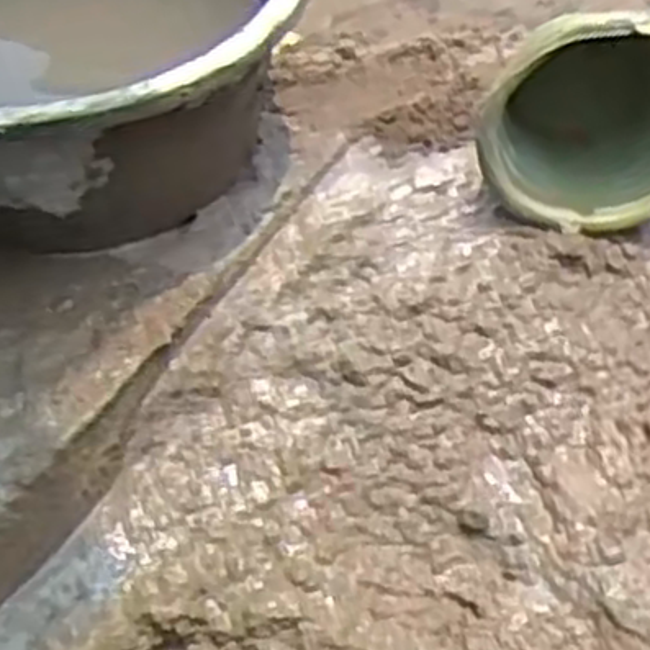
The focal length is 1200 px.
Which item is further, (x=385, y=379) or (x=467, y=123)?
(x=467, y=123)

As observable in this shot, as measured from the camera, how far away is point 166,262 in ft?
4.19

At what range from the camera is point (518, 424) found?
1310 mm

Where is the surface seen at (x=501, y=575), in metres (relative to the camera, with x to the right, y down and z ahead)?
(0.179, 0.254, 1.233)

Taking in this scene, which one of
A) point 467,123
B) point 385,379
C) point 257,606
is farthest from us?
point 467,123

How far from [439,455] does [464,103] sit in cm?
46.6

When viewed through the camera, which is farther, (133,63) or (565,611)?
(133,63)

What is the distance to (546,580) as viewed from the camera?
4.020 ft

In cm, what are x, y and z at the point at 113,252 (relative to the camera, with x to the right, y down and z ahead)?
(-22.7, -7.7, 128.1)

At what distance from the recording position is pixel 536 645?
46.86 inches

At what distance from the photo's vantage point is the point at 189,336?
4.092 feet

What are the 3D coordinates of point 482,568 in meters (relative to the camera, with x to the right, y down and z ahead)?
(0.160, 0.249, 1.238)

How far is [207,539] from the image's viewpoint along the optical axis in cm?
119.5

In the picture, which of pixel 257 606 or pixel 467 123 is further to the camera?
pixel 467 123

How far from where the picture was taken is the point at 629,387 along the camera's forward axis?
1341 mm

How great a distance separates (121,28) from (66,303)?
47.7 centimetres

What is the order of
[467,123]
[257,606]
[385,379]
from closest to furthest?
[257,606] → [385,379] → [467,123]

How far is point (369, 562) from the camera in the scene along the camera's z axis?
1226 millimetres

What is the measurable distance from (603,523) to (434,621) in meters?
0.20

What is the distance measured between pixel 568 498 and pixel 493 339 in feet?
0.62

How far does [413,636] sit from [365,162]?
21.72 inches

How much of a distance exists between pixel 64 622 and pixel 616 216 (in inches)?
29.80

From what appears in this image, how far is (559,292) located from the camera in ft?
4.48
